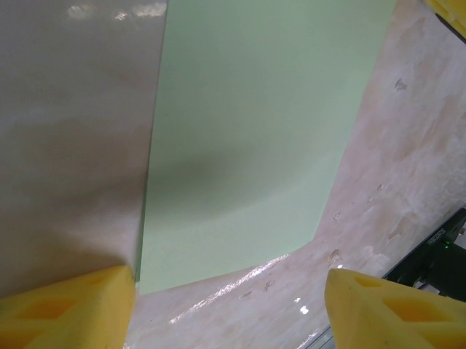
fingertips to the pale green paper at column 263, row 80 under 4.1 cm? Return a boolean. False
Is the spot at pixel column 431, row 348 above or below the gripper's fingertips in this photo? Below
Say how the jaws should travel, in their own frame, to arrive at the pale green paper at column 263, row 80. Right 1.0 cm, up 5.9 cm, forward 2.9 cm
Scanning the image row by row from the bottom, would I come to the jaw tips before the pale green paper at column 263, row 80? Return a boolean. True
